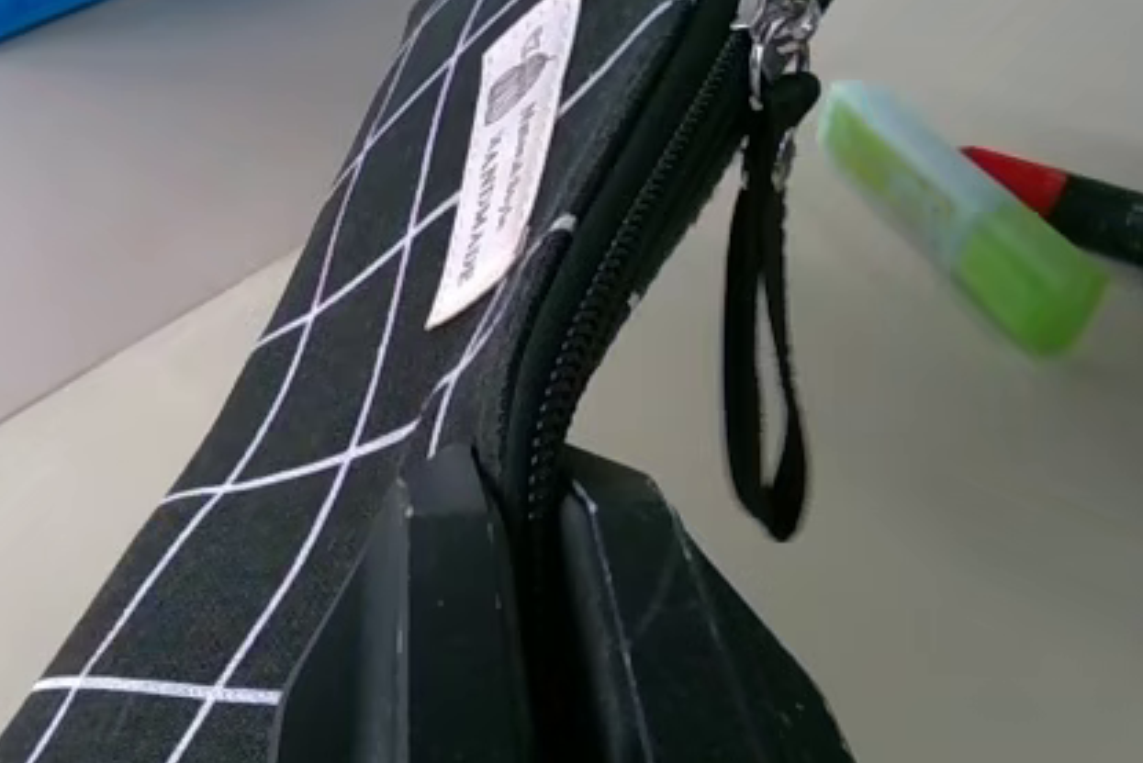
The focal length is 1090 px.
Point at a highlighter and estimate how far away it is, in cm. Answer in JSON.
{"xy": [1012, 265], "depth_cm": 25.8}
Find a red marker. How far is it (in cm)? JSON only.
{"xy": [1122, 224], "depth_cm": 28.4}
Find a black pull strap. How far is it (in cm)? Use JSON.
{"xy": [761, 185], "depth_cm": 10.5}
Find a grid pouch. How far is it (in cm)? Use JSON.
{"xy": [607, 31], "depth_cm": 13.4}
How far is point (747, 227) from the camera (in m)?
0.110
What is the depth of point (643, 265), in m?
0.094
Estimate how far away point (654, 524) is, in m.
0.075
